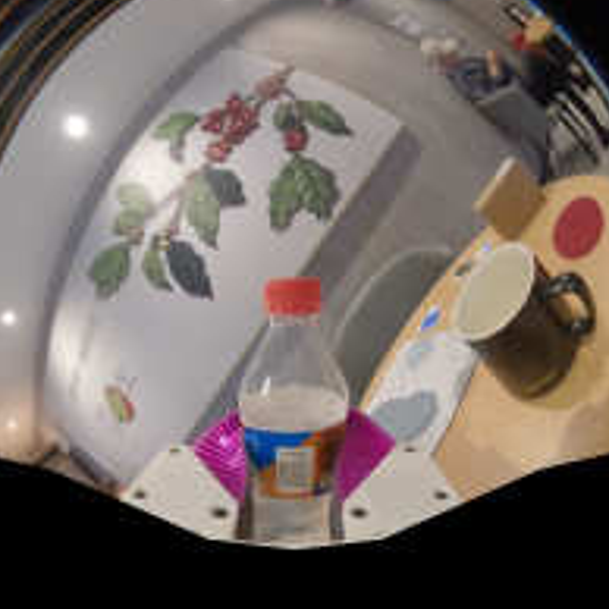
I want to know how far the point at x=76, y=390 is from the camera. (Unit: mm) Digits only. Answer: 1291
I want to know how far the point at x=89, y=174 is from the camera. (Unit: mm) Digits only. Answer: 1166
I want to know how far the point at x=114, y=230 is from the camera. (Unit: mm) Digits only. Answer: 1188
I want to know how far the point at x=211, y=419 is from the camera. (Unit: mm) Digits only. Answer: 1338
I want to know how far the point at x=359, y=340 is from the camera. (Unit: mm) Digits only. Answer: 1111
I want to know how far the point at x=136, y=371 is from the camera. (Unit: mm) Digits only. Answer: 1267
